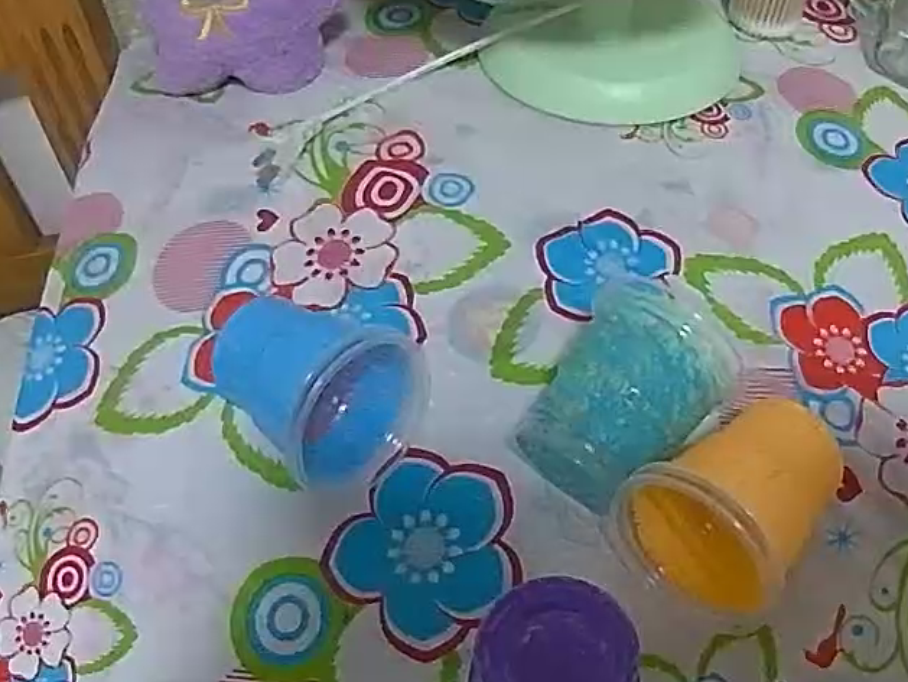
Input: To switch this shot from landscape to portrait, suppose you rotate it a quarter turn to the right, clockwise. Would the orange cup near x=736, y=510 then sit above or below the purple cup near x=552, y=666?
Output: Below.
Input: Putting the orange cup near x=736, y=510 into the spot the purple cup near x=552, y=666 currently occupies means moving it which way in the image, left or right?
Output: Left.
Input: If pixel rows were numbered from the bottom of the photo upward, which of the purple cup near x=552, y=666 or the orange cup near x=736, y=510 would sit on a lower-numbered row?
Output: The purple cup.
